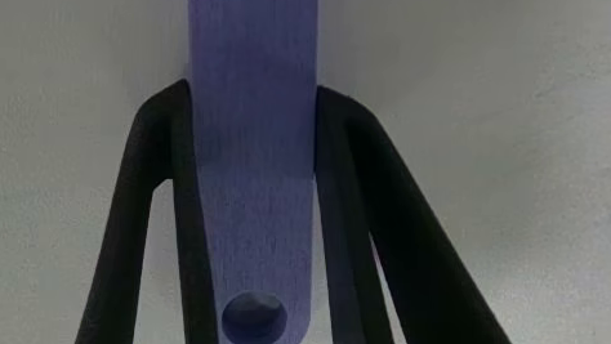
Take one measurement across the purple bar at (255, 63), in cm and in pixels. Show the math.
Physical span ≈ 1.7 cm
Opposite edges: (188, 63), (316, 63)
Apparent span = 316 - 188 = 128 px
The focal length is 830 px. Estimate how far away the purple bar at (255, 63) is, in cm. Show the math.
Distance from the camera = focal length * physical span / apparent span = 830 * 1.7 / 128 = 11.0 cm
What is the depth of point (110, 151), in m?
0.127
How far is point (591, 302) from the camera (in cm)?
13.9
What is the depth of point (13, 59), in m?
0.122
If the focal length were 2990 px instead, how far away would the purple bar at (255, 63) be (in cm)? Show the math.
Distance from the camera = focal length * physical span / apparent span = 2990 * 1.7 / 128 = 39.7 cm
